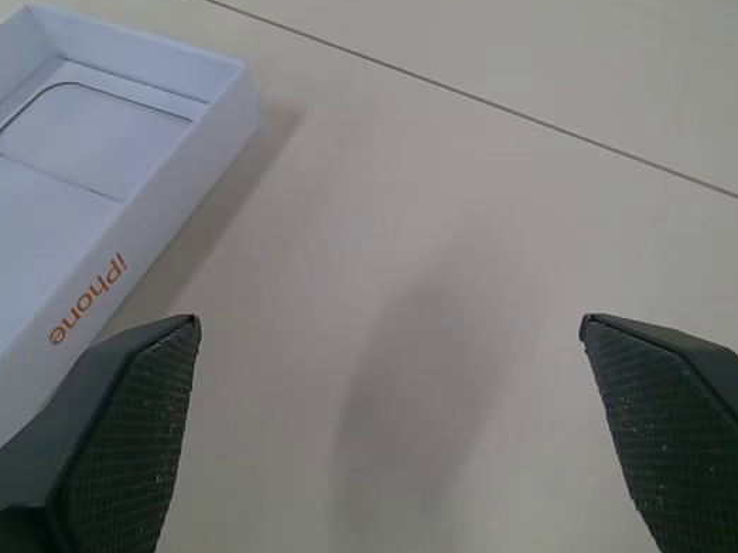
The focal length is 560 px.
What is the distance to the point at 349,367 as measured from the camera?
0.580ft

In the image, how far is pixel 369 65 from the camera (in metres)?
0.256

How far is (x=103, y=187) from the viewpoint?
0.221 metres

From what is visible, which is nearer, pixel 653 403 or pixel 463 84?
pixel 653 403

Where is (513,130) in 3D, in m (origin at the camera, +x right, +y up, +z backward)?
(0.059, 0.059, -0.233)

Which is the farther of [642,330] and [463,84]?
[463,84]

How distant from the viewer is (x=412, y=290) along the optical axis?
0.191 meters

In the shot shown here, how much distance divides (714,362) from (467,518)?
98 mm

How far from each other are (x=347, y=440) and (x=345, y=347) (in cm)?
3.0

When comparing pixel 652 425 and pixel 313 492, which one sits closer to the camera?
pixel 652 425

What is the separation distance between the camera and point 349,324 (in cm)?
18.5

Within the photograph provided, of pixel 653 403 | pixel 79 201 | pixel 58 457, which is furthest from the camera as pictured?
pixel 79 201

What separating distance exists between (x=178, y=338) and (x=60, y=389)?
22 millimetres

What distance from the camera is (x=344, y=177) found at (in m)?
0.221

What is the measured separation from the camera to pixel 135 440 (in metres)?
0.069

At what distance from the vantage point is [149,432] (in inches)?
2.89

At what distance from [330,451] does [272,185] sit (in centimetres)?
10.8

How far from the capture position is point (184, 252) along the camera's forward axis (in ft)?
0.668

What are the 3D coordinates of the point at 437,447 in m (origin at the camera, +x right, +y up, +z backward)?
(0.020, -0.050, -0.164)

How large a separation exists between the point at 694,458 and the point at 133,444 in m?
0.071

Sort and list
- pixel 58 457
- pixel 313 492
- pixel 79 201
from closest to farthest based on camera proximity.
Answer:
pixel 58 457, pixel 313 492, pixel 79 201

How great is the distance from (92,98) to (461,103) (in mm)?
165

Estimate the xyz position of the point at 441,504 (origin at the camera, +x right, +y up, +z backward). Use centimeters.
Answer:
(2.0, -6.4, -15.6)
